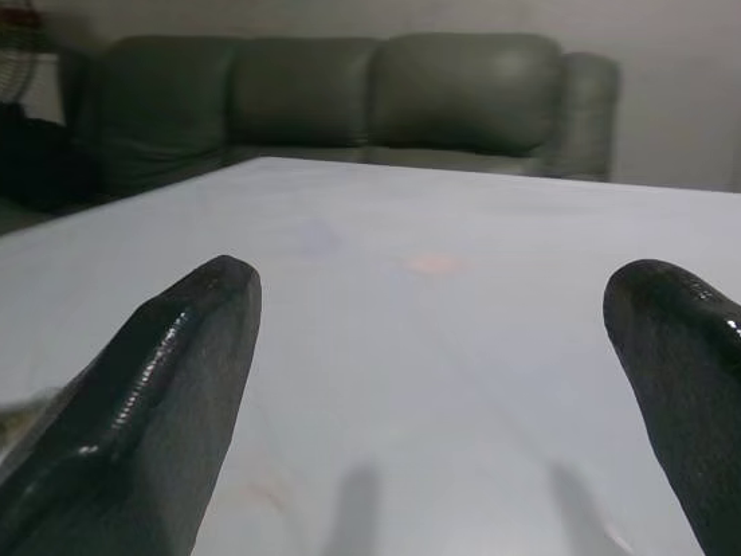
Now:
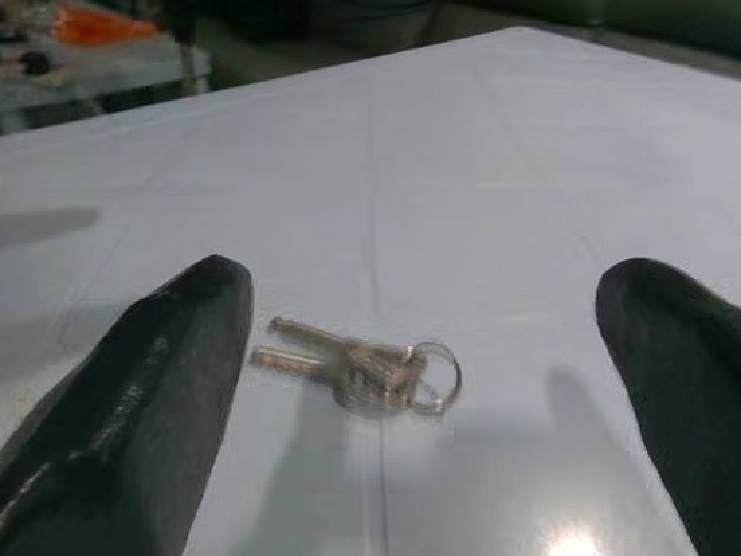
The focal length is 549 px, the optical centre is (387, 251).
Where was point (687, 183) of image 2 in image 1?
[347, 248]
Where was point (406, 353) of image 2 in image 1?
hidden
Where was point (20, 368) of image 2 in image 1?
out of view
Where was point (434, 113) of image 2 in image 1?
[151, 236]
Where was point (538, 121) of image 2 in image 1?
[244, 226]
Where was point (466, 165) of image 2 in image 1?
[162, 269]
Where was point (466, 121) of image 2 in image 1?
[178, 237]
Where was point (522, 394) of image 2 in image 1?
hidden
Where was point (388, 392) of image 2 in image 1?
hidden
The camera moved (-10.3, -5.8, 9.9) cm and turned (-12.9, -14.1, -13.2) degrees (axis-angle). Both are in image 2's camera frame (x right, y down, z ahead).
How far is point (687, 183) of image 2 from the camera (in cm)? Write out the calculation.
Same point in image 1: (347, 248)
Lens distortion: small
With the camera's turn undone = (347, 248) rotated by (12.9, 14.1, 13.2) degrees = (500, 128)
Disparity in x = 500 − 687 = -187 px
Pixels from centre = 500 − 387 = 113 px
Depth = (focal length × move right − pixels from centre × move ahead) / disparity = (549 × (-10.3) − 113 × 9.9) / (-187) = (-5654.7 − 1118.7) / (-187) = -6773.4 / (-187) = 36.2 cm
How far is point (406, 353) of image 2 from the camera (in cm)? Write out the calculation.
Same point in image 1: hidden, so can't triangulate
Estimated depth ≈ 19.4 cm
